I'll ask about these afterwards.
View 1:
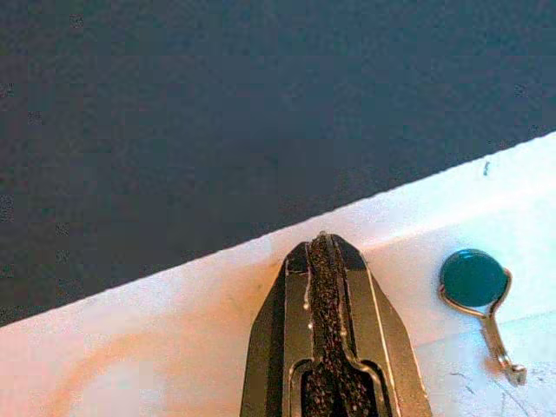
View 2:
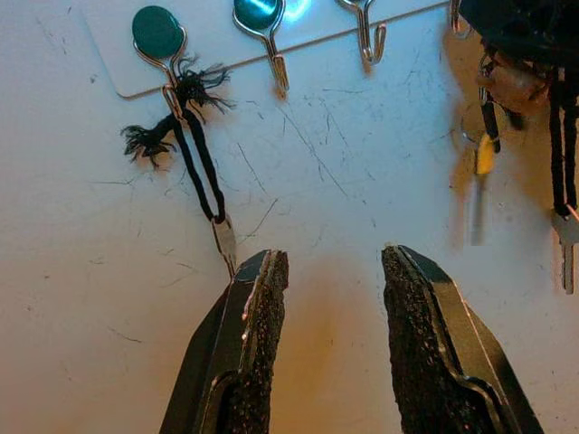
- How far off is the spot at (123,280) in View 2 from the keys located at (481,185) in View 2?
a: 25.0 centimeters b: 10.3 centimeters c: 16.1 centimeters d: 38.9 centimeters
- c
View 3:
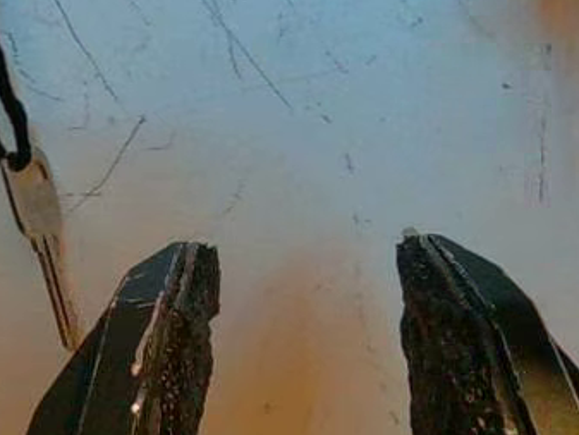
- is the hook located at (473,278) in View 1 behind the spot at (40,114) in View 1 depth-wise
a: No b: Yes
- a
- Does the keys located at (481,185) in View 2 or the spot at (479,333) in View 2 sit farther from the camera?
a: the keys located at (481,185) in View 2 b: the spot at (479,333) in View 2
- a
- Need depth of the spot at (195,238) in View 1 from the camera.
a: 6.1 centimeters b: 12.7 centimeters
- b
